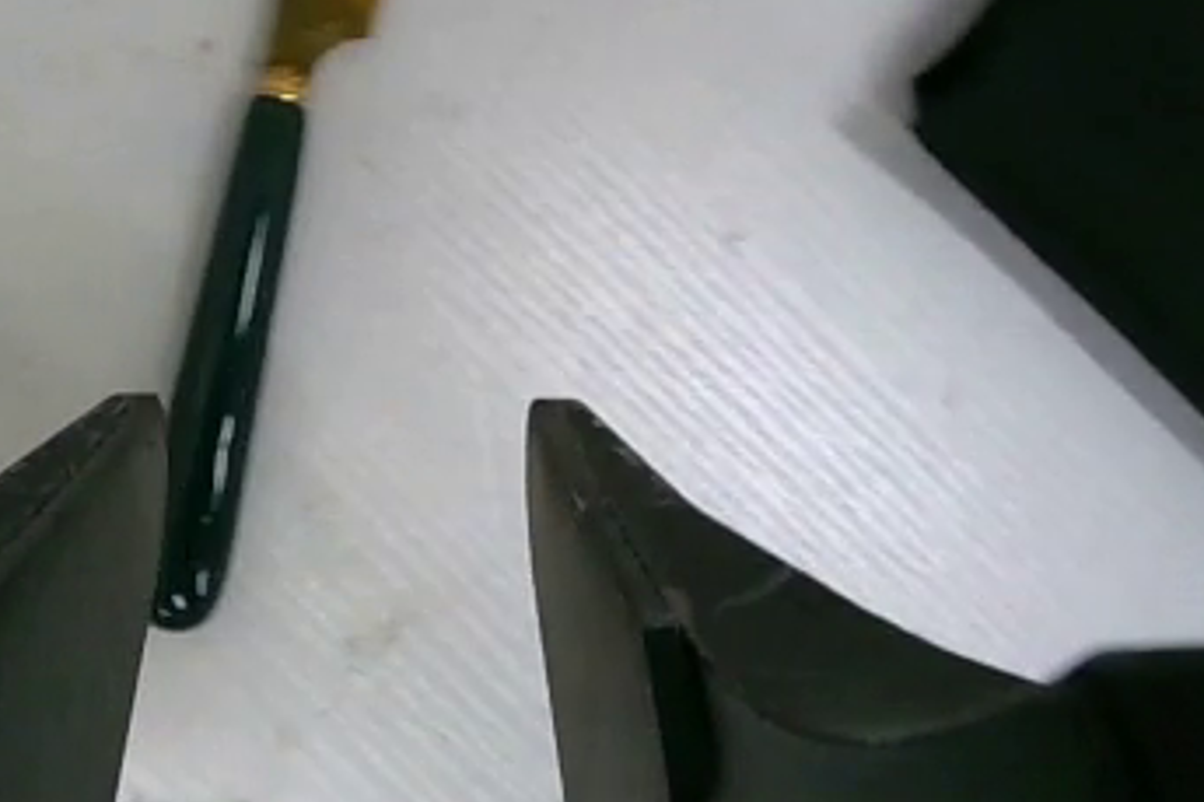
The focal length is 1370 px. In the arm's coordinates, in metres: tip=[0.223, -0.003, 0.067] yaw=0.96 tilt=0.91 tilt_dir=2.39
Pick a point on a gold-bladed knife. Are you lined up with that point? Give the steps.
Gold-bladed knife: at (323, 15)
Going straight down, the gripper lands at: (307, 387)
Gap right in the image ~ 0.002 m
Gap up in the image ~ 0.058 m
Image right, in the arm's axes = (cos(yaw), sin(yaw)) = (cos(0.96), sin(0.96)) = (0.574, 0.819)
Image up, in the arm's axes = (-sin(yaw), cos(yaw)) = (-0.819, 0.574)
Move = gap right * image right + gap up * image up = 0.002 * (0.574, 0.819) + 0.058 * (-0.819, 0.574) = (-0.046, 0.035) m
Goal = tip + move = (0.223, -0.003) + (-0.046, 0.035) = (0.177, 0.032) m
Length of the move = sqrt((-0.046)**2 + 0.035**2) = 0.058 m
Lined up (within 0.02 m)? 0.058 >= 0.02, so no
